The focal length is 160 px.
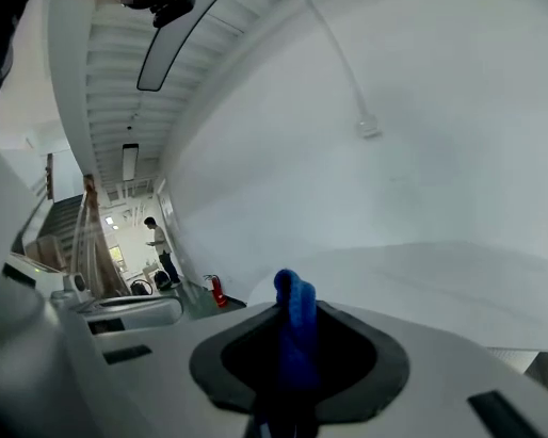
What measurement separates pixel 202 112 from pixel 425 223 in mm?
2043

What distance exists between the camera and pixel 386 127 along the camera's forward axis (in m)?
0.537

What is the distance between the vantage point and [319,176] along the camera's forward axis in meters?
0.825

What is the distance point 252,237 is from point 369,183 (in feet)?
3.294

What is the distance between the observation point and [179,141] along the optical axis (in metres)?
1.981

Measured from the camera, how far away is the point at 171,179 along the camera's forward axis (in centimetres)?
254.2

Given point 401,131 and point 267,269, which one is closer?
point 401,131

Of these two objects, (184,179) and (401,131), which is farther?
(184,179)

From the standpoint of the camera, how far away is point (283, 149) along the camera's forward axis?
3.073 feet

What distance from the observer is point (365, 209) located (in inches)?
27.63

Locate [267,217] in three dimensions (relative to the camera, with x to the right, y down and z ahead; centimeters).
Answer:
(-5.2, -0.8, 118.5)

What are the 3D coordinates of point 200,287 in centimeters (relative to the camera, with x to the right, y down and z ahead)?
(-144.2, 130.2, 292.1)

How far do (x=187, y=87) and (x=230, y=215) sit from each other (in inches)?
60.78

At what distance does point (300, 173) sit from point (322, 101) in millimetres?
409

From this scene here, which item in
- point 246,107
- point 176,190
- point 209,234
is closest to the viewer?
point 246,107

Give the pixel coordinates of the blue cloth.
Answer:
(297, 315)

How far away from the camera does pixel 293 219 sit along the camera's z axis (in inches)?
40.12

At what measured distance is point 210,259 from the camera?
7.017 ft
